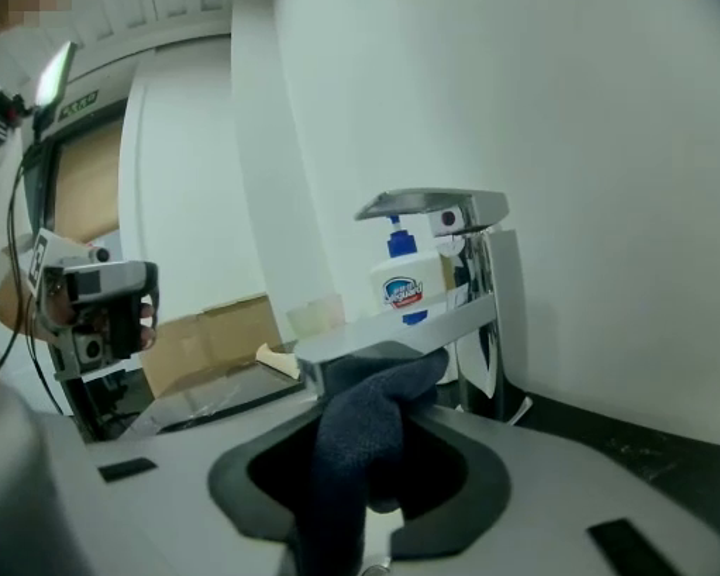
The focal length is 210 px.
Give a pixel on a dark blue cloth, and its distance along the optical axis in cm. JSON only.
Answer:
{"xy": [354, 472], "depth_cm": 5.6}

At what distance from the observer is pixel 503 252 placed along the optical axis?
0.386 feet

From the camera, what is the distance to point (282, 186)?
0.605m

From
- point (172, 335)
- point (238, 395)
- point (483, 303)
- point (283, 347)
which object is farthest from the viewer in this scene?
point (172, 335)

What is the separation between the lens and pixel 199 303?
79.0 cm

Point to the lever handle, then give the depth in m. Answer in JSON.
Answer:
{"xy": [436, 204], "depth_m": 0.117}

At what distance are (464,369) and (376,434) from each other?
0.353ft

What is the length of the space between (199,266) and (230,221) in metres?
0.239

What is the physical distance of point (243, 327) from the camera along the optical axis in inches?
33.80

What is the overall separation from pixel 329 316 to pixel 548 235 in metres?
0.393

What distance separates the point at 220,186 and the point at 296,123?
0.475 m

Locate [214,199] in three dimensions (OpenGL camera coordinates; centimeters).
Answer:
(-64.1, 40.0, -80.0)

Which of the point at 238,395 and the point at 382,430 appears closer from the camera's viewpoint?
the point at 382,430

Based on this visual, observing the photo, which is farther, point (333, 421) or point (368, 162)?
point (368, 162)

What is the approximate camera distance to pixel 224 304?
827mm

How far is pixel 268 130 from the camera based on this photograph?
1.897ft

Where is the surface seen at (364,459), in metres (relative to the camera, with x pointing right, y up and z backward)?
(0.001, -0.057, -0.058)

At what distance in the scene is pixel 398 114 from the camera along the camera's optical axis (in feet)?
0.774

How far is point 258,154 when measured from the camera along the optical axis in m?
0.573
